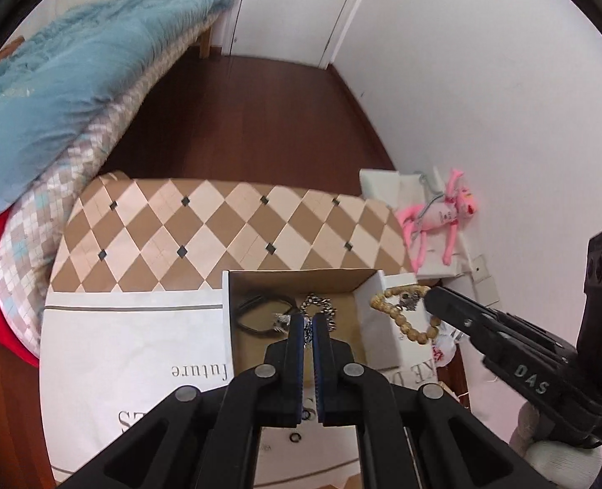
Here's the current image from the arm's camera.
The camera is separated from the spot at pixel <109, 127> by 399 mm.
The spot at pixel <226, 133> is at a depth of 1121 mm.
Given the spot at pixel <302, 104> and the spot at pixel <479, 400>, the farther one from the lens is the spot at pixel <302, 104>.
